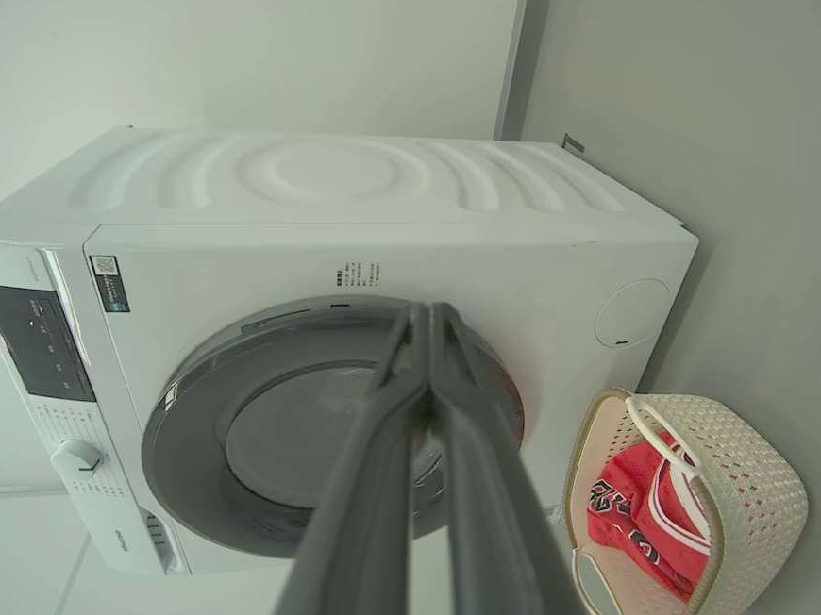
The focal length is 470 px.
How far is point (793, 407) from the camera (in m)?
0.494
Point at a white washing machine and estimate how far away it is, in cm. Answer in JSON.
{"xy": [196, 269], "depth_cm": 49.4}
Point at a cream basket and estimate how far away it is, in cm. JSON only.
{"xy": [745, 484], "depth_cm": 46.6}
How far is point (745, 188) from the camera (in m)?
0.564
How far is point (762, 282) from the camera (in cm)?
53.9
